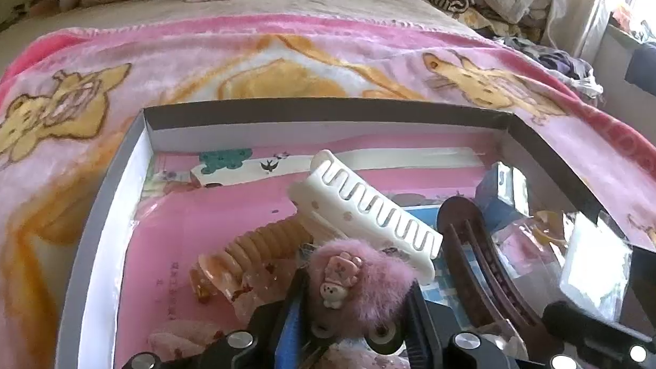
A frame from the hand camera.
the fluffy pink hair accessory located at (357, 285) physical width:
3cm
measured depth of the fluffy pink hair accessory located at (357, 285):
10cm
